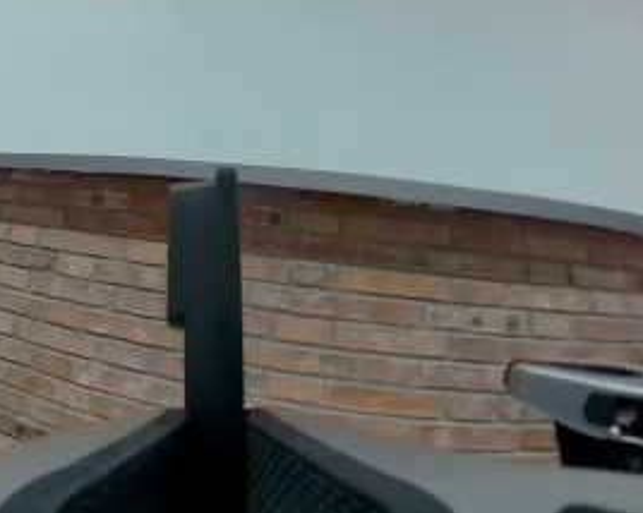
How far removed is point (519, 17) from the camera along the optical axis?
80.4cm

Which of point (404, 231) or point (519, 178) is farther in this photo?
point (404, 231)

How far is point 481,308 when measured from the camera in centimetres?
77.3

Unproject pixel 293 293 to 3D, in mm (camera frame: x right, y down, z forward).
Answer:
(-55, 77, 746)

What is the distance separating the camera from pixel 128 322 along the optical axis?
0.70 meters

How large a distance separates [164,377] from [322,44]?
79.7 cm

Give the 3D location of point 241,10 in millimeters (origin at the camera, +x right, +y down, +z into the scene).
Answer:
(-161, -591, 740)

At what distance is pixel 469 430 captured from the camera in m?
0.71

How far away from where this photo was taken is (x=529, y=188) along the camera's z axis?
69.6 cm

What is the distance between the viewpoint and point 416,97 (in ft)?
2.36

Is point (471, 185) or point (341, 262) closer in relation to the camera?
point (471, 185)

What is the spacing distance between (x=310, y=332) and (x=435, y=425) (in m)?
0.31

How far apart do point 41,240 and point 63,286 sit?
0.14 meters

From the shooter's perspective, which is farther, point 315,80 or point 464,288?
point 464,288

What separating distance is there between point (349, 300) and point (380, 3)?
69.5 centimetres

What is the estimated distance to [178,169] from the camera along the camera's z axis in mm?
681

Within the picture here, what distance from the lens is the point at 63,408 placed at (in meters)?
0.63

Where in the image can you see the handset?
(200,298)
